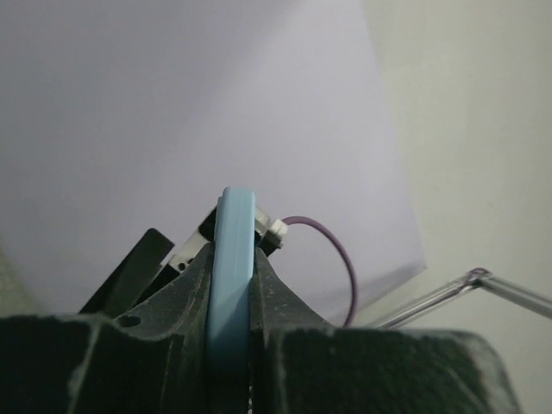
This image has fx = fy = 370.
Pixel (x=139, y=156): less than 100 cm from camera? Yes
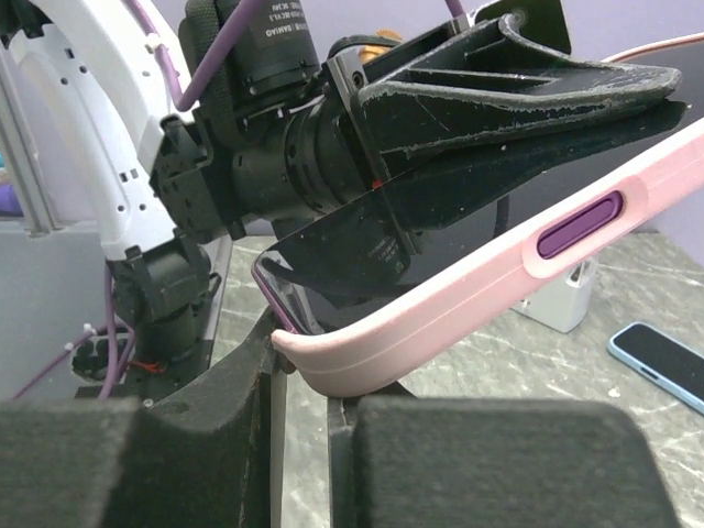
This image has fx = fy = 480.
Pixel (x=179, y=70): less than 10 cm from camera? No
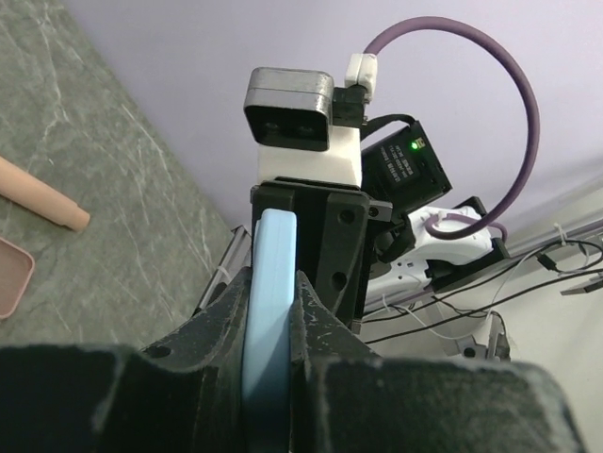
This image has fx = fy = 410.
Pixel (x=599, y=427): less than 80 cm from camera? No
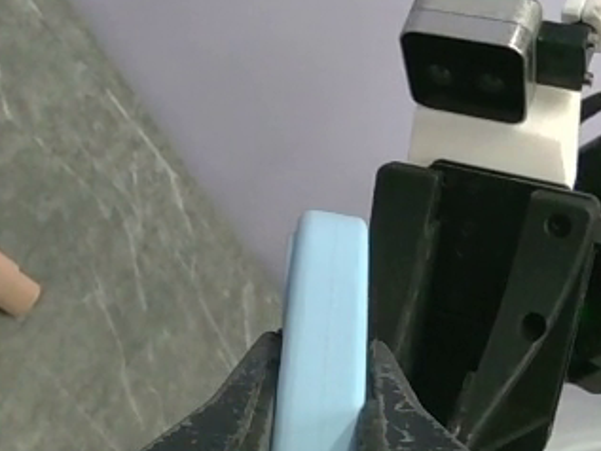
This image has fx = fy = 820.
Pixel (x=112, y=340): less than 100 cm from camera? Yes
